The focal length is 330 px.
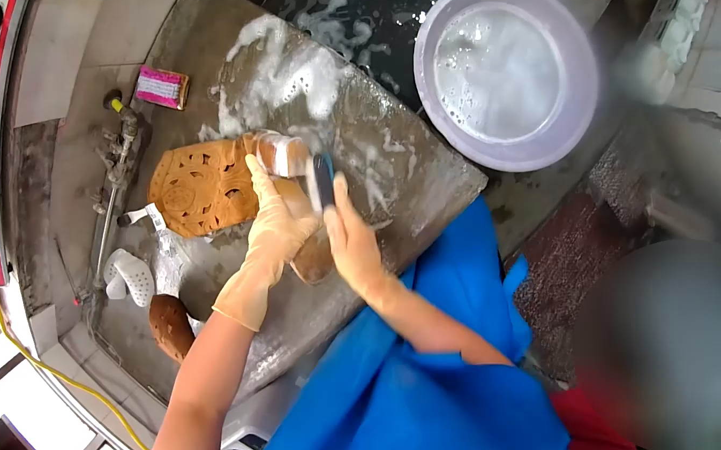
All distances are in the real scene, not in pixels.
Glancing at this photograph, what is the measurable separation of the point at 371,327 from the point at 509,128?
36.3cm

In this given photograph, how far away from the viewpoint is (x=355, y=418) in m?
0.263

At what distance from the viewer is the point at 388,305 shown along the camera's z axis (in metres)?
0.430

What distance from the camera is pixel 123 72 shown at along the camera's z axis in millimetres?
431

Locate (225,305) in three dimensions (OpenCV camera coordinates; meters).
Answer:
(-0.155, 0.098, 0.358)

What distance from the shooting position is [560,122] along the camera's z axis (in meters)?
0.410

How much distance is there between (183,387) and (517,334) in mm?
489

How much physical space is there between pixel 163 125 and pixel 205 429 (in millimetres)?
525

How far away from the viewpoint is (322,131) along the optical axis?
1.581ft

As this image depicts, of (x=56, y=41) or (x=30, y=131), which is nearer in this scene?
(x=56, y=41)

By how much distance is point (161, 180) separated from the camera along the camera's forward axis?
0.528 metres

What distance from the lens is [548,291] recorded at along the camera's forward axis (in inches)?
49.56

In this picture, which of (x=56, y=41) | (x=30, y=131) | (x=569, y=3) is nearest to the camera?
(x=56, y=41)

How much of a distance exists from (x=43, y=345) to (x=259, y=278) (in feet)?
3.133

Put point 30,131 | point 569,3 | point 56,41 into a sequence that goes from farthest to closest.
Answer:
point 569,3
point 30,131
point 56,41

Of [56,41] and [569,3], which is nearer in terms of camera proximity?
[56,41]

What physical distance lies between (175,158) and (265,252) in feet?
0.970

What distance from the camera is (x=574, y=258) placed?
47.19 inches

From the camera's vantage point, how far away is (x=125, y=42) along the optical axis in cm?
38.4

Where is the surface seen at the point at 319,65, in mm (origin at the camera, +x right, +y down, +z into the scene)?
(-56, -236, 447)

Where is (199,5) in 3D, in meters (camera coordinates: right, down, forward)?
(-0.264, -0.372, 0.420)

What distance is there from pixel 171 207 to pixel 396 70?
0.503 meters
